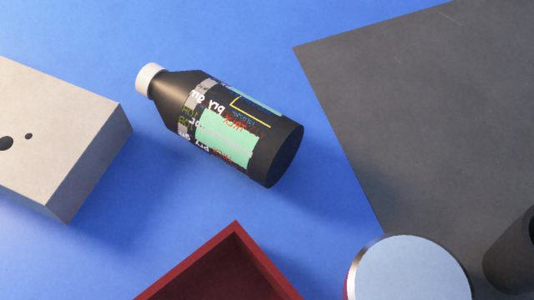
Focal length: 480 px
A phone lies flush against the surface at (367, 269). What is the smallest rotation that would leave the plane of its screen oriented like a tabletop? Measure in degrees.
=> 0 deg.
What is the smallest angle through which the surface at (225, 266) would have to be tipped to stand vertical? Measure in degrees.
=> 90 deg.
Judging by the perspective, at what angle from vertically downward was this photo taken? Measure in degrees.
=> 29 deg.
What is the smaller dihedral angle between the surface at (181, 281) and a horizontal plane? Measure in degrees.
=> 90 deg.
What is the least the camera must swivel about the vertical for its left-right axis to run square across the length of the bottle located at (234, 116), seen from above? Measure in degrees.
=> 55 deg.
